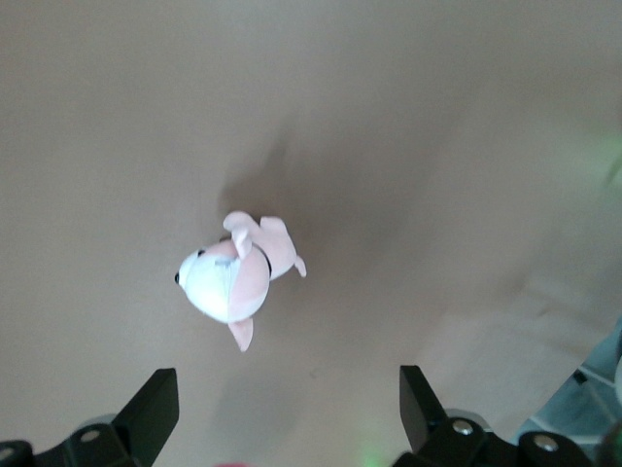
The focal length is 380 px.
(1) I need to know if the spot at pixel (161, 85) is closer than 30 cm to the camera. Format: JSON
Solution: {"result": false}
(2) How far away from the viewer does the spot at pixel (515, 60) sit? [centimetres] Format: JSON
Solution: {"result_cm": 51.4}
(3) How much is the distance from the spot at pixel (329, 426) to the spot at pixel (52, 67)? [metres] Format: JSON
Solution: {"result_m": 0.801}
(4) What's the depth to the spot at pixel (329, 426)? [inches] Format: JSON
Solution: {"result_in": 31.9}
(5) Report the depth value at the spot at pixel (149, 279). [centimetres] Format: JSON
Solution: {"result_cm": 61.9}
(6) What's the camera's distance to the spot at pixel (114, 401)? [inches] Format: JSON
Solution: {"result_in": 28.8}
